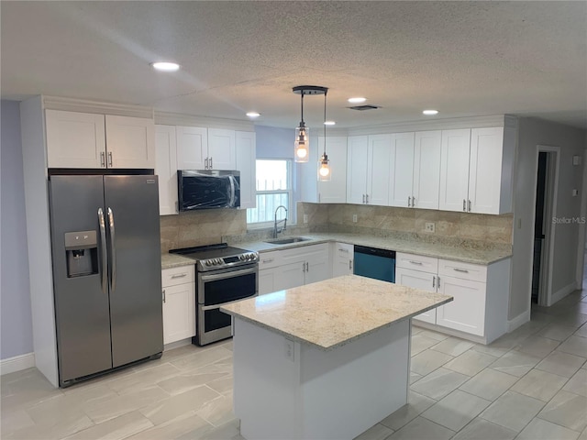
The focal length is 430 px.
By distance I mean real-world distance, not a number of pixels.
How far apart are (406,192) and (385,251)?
79cm

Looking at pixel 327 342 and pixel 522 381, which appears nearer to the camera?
pixel 327 342

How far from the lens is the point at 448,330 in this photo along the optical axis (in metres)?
4.77

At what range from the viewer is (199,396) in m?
3.45

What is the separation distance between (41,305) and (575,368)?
4727 mm

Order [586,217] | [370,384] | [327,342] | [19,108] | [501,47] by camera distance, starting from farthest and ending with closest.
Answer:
[586,217] > [19,108] > [370,384] > [327,342] > [501,47]

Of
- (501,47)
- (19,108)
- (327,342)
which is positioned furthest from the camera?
(19,108)

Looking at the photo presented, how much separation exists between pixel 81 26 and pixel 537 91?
288 cm

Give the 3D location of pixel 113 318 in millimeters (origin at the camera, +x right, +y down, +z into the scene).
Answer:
(-1543, 844, 3721)

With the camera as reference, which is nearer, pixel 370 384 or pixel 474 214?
pixel 370 384

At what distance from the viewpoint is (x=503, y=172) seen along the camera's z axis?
4488mm

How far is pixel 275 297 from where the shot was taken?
3135 mm

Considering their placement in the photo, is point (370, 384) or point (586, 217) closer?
point (370, 384)

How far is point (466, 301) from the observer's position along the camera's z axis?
4.52 m

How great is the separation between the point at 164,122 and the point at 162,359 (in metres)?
2.30

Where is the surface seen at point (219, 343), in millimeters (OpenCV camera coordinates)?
(-768, 1283, 4520)

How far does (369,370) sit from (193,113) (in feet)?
9.54

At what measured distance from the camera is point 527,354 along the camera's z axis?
4.25 m

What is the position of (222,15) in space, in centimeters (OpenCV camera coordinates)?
(-26, -74, 157)

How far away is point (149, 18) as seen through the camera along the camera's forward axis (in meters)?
1.61

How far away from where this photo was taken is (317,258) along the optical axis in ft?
18.3

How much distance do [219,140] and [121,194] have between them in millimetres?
1438

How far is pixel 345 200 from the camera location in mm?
5996
